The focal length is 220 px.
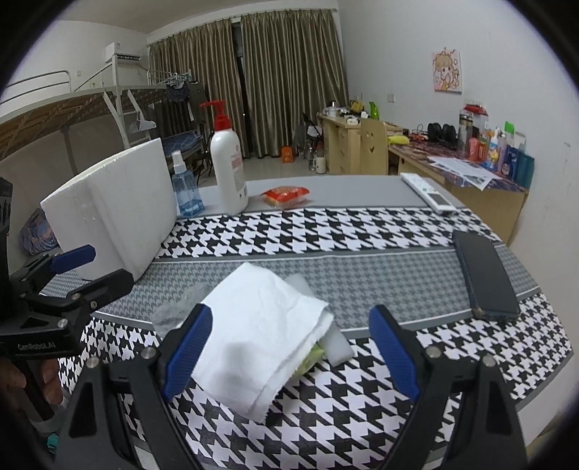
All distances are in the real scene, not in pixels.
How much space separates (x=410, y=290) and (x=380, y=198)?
0.228m

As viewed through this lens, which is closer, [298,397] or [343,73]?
[298,397]

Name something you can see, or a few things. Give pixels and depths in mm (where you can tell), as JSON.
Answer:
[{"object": "dark phone", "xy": [485, 275]}, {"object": "folded white cloth", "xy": [261, 325], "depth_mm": 150}, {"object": "remote", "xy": [429, 192], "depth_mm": 365}]

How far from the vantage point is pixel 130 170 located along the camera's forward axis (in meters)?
0.223

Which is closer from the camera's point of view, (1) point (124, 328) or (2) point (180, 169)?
(1) point (124, 328)

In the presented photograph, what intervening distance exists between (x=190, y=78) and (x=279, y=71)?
1411mm

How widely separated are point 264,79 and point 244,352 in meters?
3.757

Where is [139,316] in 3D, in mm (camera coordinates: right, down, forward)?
(-171, 80, 201)

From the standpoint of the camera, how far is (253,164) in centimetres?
326.8

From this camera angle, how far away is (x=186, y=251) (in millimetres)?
296

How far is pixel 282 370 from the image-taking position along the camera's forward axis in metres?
0.122

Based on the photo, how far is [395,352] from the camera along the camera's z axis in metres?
0.079

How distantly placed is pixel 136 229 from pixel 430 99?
1.736 m

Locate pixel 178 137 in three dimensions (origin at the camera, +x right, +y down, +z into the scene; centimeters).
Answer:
(-177.2, -174.2, 291.4)

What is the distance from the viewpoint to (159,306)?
0.215 metres

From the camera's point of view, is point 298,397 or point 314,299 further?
point 314,299

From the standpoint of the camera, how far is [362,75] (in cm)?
208.2

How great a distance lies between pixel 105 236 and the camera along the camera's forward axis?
0.196m
